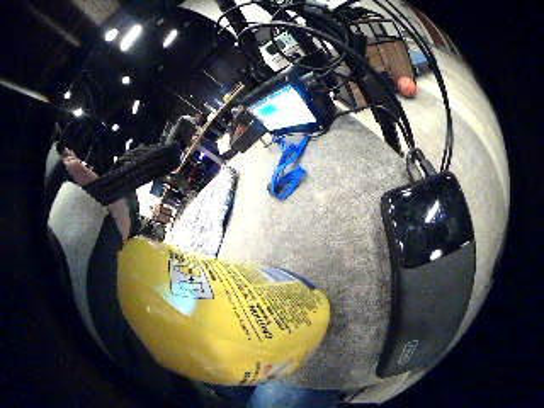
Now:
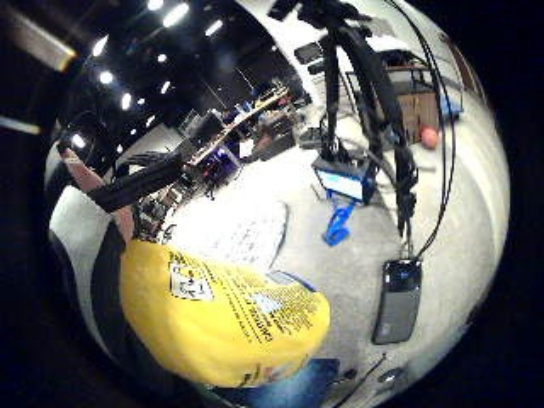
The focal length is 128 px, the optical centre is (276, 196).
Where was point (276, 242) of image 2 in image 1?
[222, 215]
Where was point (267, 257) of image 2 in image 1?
[215, 237]
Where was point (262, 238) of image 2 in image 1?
[211, 216]
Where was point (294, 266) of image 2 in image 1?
[240, 241]
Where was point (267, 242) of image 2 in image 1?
[215, 218]
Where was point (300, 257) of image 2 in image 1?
[246, 228]
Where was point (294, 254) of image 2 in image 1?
[241, 225]
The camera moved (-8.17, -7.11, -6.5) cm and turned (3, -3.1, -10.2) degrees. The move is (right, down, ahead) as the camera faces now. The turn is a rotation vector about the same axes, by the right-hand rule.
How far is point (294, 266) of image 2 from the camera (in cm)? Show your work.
Same point in image 1: (240, 241)
Lens distortion: too large to triangulate
Estimated depth ≈ 21.6 cm
